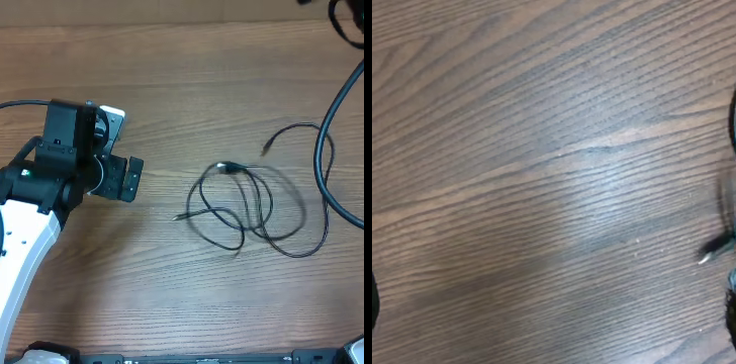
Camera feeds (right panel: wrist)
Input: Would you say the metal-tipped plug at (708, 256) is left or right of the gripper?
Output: Right
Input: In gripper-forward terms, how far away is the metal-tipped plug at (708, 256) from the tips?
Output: 0.142m
